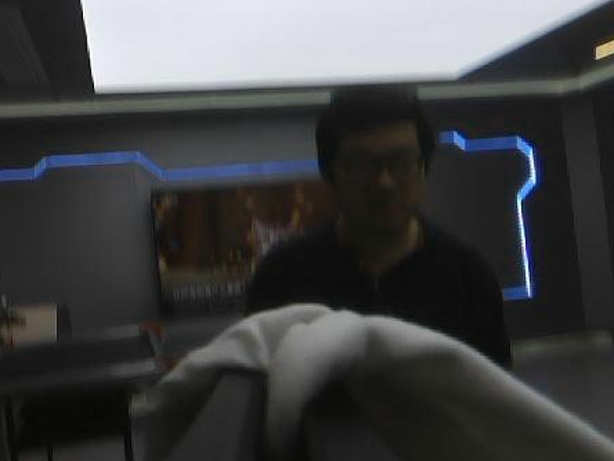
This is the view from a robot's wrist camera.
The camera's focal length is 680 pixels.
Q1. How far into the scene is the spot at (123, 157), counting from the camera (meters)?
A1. 4.460m

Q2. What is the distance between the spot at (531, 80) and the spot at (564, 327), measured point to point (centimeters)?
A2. 168.2cm

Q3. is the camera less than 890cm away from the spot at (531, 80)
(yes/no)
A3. yes

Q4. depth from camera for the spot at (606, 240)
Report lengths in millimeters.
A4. 4852mm

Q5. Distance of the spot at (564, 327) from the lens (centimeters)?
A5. 474.4cm

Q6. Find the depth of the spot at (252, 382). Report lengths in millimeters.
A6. 101mm

